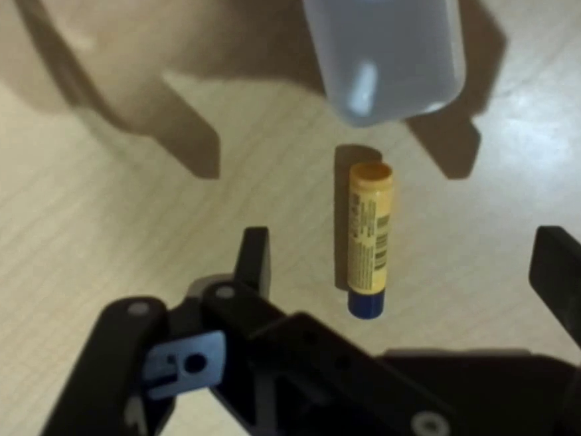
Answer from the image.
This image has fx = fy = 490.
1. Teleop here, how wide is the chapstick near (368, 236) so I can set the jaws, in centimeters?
Somewhere near 1.6 cm.
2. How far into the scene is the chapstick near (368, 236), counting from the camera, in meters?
I'd estimate 0.188 m.
